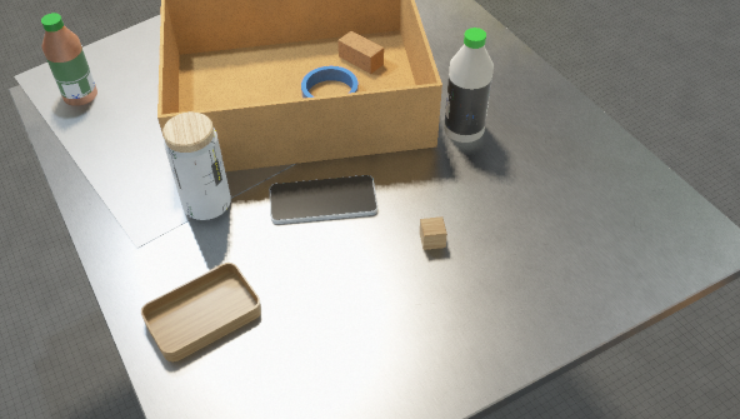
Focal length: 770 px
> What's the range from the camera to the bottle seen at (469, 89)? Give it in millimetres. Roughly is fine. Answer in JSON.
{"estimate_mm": 1116}
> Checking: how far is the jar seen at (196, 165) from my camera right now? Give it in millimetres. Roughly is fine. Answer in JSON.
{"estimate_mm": 1004}
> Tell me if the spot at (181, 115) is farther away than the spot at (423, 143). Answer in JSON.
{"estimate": false}
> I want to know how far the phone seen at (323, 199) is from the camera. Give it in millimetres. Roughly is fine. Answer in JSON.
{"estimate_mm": 1108}
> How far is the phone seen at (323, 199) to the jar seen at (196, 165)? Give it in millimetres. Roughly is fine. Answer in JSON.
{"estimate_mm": 195}
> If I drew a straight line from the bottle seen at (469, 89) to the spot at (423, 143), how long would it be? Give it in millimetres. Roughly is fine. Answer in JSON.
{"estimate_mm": 111}
